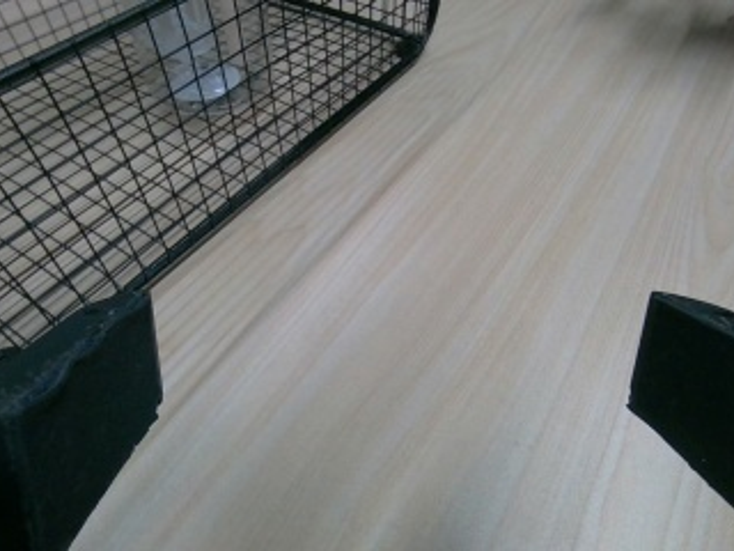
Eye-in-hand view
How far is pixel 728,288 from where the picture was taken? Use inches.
The camera is 8.8 in from pixel 728,288.
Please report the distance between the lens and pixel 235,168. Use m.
0.266 m.
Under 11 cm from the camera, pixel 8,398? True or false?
true
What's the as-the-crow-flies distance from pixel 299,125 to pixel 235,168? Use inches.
Roughly 1.9 in.
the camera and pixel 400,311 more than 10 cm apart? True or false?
true
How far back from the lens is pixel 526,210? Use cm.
Maybe 25.1 cm.
